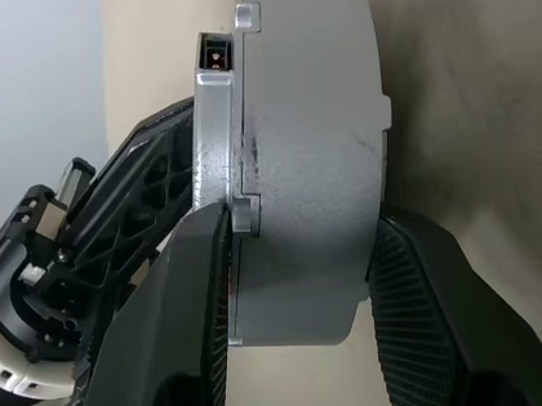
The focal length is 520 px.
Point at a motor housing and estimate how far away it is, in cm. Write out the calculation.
Location: (315, 161)
Opposite edges: (193, 152), (382, 159)
Apparent span = sqrt((382 - 193)^2 + (159 - 152)^2) = 189 px
Real span: about 3.3 cm
Distance = focal length * real span / apparent span = 520 * 3.3 / 189 = 9.1 cm
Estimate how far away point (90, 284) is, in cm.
15.7
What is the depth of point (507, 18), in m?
0.092
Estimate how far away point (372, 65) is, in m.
0.091
